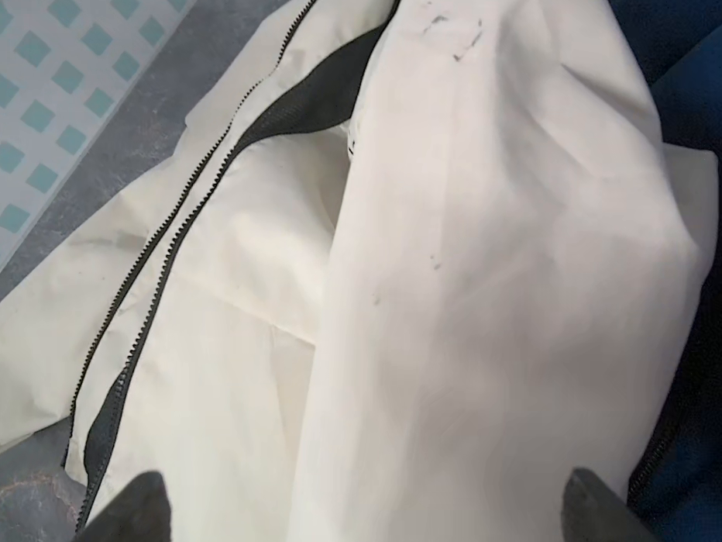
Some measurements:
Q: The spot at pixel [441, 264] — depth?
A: 5.8 in, roughly.
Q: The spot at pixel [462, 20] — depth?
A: 6.7 in, roughly.
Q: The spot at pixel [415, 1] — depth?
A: 7.4 in, roughly.
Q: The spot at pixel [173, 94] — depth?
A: 24.0 in, roughly.
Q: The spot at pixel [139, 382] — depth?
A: 12.7 in, roughly.
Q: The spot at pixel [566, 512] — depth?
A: 3.9 in, roughly.
